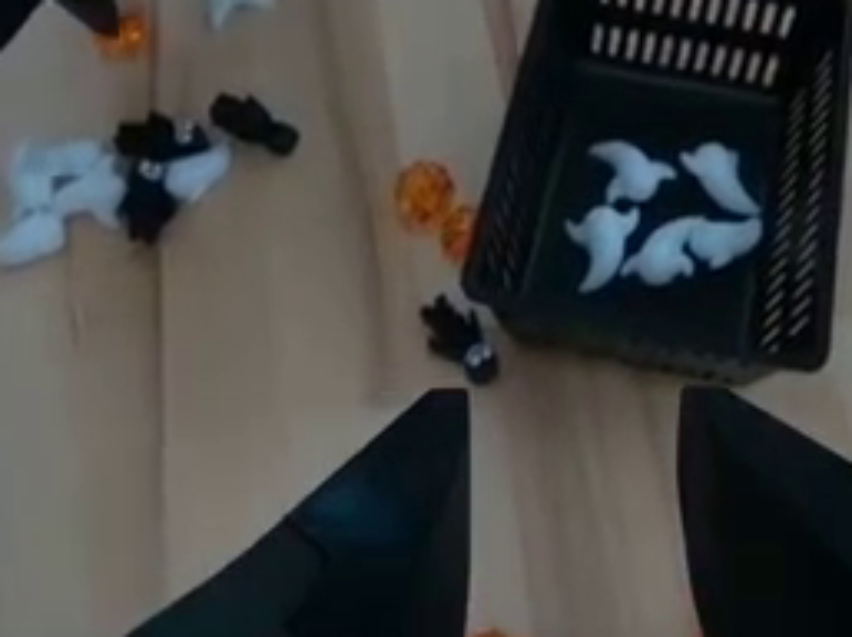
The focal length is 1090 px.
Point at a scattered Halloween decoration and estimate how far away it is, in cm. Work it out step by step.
Pixel: (459, 343)
Edges: (438, 301), (479, 384)
Size in the image = sqrt((479 - 438)^2 + (384 - 301)^2) = 93 px
True size: about 3.3 cm
Depth = focal length * true size / size in the image = 1090 * 3.3 / 93 = 38.7 cm
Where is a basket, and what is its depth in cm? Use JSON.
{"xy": [687, 54], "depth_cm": 43.0}
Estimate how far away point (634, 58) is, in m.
0.436
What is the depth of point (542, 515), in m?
0.353
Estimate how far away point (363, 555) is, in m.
0.071
